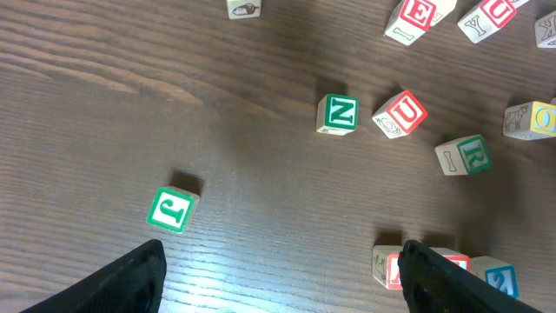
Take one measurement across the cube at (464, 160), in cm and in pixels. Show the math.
Real span ≈ 3.3 cm
Opposite edges: (458, 139), (469, 174)
Span in pixels = sqrt((469 - 458)^2 + (174 - 139)^2) = 37 px
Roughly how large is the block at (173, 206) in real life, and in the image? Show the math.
Real span ≈ 3.2 cm
Opposite edges: (166, 228), (180, 189)
Span in pixels = sqrt((180 - 166)^2 + (228 - 189)^2) = 41 px
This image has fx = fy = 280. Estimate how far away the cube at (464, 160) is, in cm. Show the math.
Depth = focal length * real span / span in pixels = 280 * 3.3 / 37 = 25.0 cm
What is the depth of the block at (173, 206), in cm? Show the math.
Depth = focal length * real span / span in pixels = 280 * 3.2 / 41 = 21.9 cm
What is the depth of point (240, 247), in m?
0.26
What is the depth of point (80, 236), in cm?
24.2
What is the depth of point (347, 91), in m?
0.28
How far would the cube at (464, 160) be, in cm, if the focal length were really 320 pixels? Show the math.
Depth = focal length * real span / span in pixels = 320 * 3.3 / 37 = 28.5 cm
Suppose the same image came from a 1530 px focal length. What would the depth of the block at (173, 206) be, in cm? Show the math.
Depth = focal length * real span / span in pixels = 1530 * 3.2 / 41 = 119.4 cm
